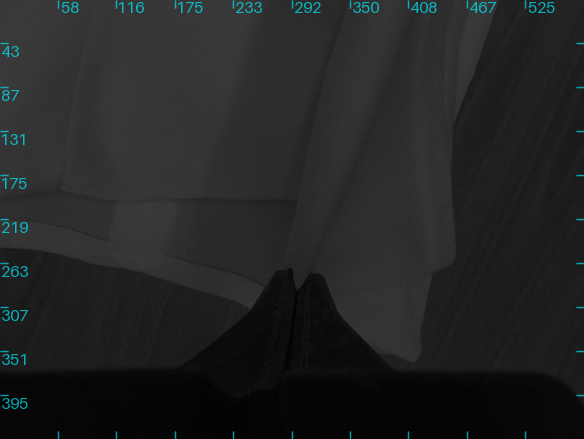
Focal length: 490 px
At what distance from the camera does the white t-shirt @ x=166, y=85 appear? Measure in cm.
19.4
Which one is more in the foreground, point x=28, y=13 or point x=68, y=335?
point x=28, y=13
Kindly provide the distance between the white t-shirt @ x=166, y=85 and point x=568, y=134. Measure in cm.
17.1
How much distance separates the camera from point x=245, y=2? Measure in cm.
18.5
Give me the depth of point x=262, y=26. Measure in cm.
18.8
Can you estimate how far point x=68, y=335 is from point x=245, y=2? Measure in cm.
16.5
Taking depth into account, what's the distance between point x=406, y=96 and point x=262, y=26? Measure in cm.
6.3
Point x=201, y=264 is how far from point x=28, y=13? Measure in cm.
11.6
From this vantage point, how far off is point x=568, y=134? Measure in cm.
20.5
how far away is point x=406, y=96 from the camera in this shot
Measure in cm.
16.9
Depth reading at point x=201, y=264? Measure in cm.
21.8
